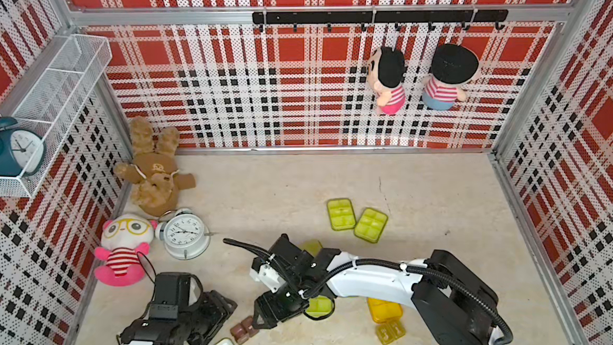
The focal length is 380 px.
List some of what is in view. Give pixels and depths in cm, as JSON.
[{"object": "small yellow transparent pillbox", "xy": [387, 334], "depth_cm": 85.0}, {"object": "white wire shelf basket", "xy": [46, 111], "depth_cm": 78.9}, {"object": "brown teddy bear", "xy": [154, 174], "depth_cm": 105.3}, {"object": "white alarm clock", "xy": [184, 234], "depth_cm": 99.9}, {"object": "blue dressed hanging doll", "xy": [452, 65], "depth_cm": 93.9}, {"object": "pink dressed hanging doll", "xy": [386, 72], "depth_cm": 96.3}]
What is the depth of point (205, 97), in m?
1.14
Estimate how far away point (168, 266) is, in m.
1.00
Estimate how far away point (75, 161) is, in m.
0.97
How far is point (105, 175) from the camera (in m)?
1.11
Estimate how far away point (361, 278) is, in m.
0.61
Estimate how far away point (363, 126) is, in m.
1.24
